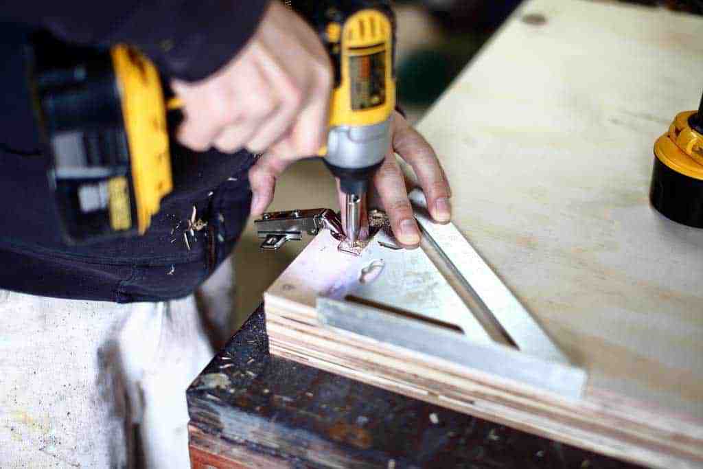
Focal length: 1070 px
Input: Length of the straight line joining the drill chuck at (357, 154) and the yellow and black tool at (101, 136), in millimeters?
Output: About 163 millimeters.
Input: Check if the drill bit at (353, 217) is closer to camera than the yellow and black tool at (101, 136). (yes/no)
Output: No
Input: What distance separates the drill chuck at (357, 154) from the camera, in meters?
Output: About 0.68 meters.
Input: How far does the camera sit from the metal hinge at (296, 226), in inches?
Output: It's roughly 30 inches from the lens.
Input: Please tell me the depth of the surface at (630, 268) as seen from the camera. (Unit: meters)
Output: Looks like 0.73 meters.
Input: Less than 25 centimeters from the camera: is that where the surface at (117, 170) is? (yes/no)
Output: No
